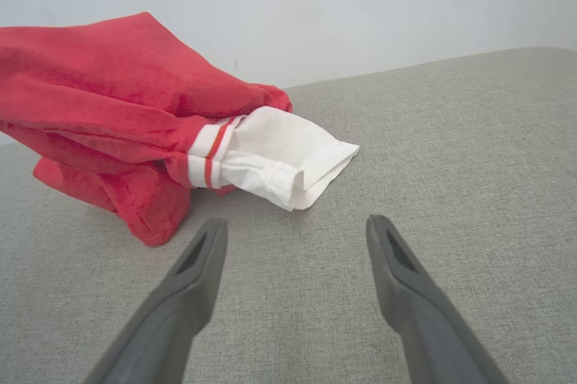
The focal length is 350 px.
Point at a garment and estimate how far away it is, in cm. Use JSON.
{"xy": [117, 112], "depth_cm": 18.1}
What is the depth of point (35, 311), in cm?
22.9
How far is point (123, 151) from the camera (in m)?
0.190
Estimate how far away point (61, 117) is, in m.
0.171
